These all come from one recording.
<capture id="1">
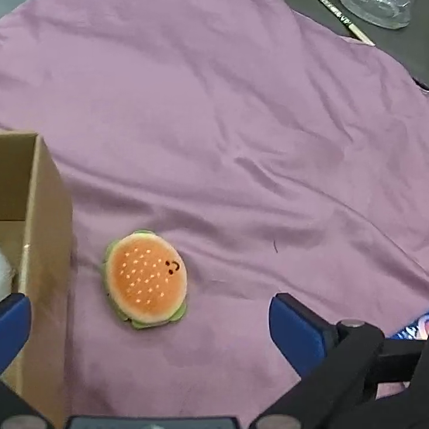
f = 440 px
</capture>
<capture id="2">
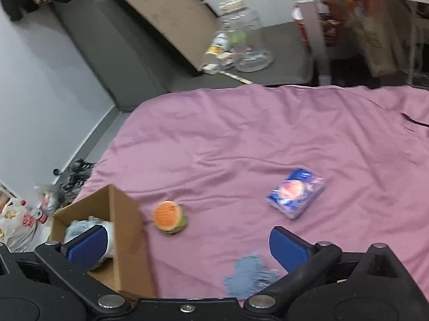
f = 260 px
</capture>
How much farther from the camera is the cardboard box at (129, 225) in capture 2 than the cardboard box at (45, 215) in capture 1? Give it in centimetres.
16.7

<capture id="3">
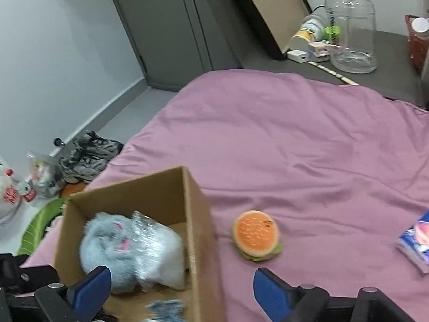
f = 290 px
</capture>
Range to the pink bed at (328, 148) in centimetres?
35.7

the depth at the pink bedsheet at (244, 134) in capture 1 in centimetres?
33.6

